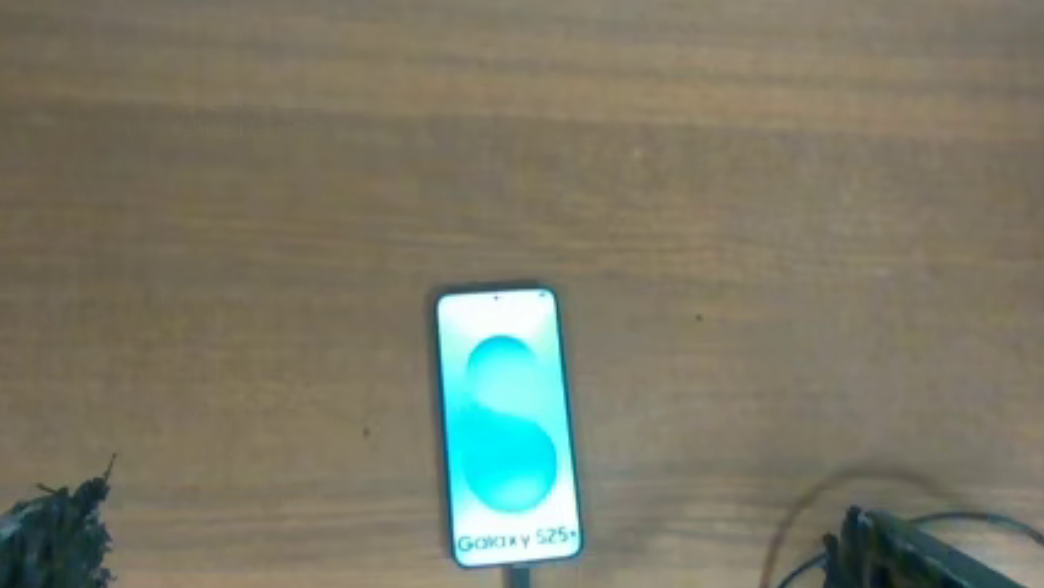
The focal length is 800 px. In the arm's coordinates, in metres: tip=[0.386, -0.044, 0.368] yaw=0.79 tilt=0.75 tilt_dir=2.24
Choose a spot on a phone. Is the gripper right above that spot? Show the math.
Phone: pixel (513, 501)
Spot straight below the gripper: (403, 508)
Gap right in the image: about 0.063 m
Gap up in the image: about 0.005 m
Image right, in the arm's axes = (cos(yaw), sin(yaw)) = (cos(0.79), sin(0.79)) = (0.704, 0.710)
Image up, in the arm's axes = (-sin(yaw), cos(yaw)) = (-0.710, 0.704)
Move = gap right * image right + gap up * image up = 0.063 * (0.704, 0.710) + 0.005 * (-0.710, 0.704) = (0.041, 0.048) m
Target = tip + move = (0.386, -0.044) + (0.041, 0.048) = (0.427, 0.004) m
Length of the move = sqrt(0.041^2 + 0.048^2) = 0.063 m
Lined up (within 0.02 m)? 0.063 >= 0.02, so no
